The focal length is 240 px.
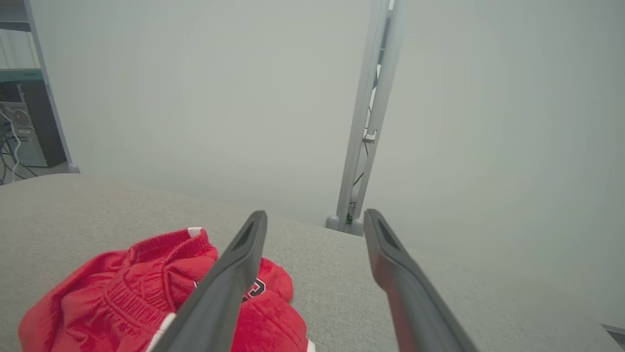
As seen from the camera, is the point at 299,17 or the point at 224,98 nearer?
the point at 299,17

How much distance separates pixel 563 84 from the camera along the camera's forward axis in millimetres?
470

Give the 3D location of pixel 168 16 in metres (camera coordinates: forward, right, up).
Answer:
(0.585, -0.362, 0.450)

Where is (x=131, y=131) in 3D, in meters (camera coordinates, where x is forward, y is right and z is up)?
(0.737, -0.563, 0.201)

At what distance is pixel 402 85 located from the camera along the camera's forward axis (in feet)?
1.807

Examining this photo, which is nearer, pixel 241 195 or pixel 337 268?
pixel 337 268

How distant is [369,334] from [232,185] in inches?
23.83

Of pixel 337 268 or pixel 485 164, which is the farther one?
pixel 485 164

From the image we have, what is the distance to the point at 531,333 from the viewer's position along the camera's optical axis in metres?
0.262

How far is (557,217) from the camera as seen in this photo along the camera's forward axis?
22.20 inches

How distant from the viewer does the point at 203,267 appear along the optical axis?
0.208 metres

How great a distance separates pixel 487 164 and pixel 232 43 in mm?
678

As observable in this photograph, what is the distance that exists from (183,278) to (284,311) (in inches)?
3.51

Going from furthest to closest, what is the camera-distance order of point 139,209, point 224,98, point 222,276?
point 224,98 → point 139,209 → point 222,276

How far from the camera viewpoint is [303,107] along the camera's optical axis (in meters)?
0.605

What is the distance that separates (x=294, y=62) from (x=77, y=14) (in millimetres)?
637

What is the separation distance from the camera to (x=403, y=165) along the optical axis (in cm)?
61.5

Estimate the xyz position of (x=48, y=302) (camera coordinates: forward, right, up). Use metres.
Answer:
(0.181, -0.210, -0.085)

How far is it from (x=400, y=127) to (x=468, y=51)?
199 mm

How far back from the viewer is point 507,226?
1.984 feet

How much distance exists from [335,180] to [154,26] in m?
0.616

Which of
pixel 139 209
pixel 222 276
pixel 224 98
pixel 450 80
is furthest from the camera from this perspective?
pixel 224 98

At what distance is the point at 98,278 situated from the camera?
0.690ft
